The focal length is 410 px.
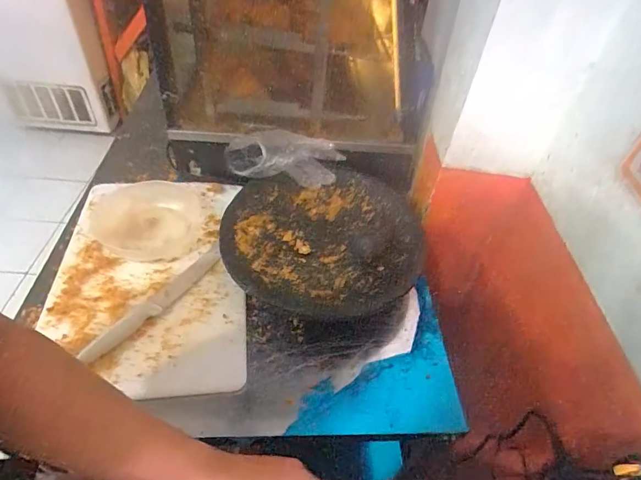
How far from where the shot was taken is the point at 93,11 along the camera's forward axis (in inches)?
69.00

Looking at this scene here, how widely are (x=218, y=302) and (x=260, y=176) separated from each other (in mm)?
252

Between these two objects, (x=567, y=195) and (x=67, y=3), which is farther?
(x=67, y=3)

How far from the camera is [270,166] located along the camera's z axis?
0.741m

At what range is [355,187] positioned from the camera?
772 millimetres

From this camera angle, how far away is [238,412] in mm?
553

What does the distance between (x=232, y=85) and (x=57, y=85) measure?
169.4 cm

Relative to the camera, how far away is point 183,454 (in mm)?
364

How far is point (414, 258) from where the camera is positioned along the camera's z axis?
2.166 feet

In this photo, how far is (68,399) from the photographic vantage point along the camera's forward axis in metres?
0.359

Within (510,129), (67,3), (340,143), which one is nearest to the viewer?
(510,129)

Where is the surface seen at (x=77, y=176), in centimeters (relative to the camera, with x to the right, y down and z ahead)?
(-125.1, -32.9, 209.1)

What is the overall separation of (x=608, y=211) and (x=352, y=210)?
0.388 metres

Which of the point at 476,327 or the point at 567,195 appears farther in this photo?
the point at 476,327

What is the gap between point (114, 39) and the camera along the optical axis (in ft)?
5.972

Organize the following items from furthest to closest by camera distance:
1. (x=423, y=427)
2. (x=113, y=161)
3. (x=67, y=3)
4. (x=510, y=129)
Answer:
(x=67, y=3) > (x=113, y=161) > (x=510, y=129) > (x=423, y=427)

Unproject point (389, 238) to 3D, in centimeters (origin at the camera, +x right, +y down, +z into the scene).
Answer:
(11.9, -0.3, 70.0)

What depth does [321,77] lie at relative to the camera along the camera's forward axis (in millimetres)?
889

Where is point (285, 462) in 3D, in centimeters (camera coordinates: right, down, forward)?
(-3.3, 20.9, 38.2)

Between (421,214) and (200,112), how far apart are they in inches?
17.99

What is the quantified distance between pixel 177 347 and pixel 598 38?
26.62 inches

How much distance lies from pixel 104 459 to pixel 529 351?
67.6 cm

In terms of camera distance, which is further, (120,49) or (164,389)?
(120,49)
